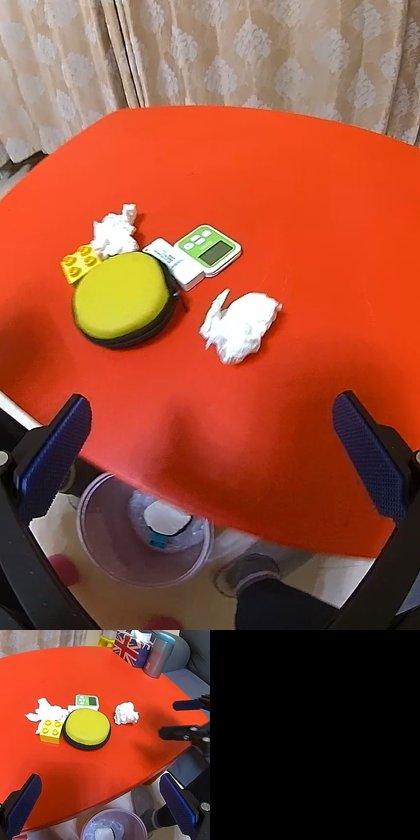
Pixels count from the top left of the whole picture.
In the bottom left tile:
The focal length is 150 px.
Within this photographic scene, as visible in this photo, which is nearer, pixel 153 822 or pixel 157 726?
pixel 157 726

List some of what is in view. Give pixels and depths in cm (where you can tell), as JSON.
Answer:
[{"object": "flag-patterned tissue box", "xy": [132, 650], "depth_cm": 44.8}, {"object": "grey tumbler", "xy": [158, 657], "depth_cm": 40.5}, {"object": "clear pink trash bin", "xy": [114, 837]}]

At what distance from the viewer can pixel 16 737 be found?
0.21 m

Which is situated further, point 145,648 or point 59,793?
point 145,648

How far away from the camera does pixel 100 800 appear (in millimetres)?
184

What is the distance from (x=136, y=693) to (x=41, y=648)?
1104 millimetres

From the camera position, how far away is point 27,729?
0.23 meters

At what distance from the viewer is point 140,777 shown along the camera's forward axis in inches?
8.60

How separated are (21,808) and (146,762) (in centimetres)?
20.7

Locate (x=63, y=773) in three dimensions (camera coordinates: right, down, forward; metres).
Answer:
(-0.059, 0.054, 0.196)

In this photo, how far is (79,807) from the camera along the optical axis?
0.17 metres

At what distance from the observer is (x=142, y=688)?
392 millimetres

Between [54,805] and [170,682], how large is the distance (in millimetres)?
530

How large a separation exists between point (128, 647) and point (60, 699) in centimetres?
34.9

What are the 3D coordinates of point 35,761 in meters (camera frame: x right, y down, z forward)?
(-0.102, 0.038, 0.196)

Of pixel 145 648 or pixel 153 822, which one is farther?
pixel 153 822

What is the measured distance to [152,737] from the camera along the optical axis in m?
0.28

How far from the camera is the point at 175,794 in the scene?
0.269ft
